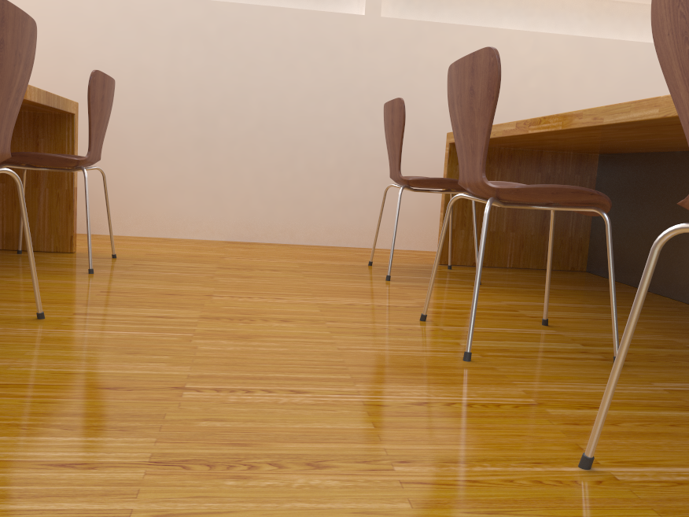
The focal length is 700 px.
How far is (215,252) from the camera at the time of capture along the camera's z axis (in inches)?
125

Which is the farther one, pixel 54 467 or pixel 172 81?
pixel 172 81

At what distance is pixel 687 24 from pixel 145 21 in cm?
314

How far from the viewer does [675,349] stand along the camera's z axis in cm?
180

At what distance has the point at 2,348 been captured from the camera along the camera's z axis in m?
1.42

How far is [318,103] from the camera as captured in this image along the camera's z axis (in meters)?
3.64

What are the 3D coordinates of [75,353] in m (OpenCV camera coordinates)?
(-0.54, 0.19, 1.41)

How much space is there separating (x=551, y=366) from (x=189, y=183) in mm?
2495

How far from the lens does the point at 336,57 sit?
3.62 metres

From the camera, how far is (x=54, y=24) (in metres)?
3.43

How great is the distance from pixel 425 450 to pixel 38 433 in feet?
1.84

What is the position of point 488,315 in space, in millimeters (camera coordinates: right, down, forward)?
(435, 171, 2101)

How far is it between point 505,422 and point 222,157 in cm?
273

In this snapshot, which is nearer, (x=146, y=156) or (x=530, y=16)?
(x=146, y=156)

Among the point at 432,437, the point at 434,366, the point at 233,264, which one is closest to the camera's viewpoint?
the point at 432,437

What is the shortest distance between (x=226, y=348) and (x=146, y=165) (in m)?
2.29

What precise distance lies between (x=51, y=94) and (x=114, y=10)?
1218mm

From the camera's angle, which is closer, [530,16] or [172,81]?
[172,81]

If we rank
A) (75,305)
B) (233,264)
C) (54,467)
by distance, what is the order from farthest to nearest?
(233,264)
(75,305)
(54,467)

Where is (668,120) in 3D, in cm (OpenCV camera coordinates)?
(73, -31, 156)

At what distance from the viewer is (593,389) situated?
4.58ft

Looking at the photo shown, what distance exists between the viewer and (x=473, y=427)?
1.13 m

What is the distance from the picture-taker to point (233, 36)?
11.6ft
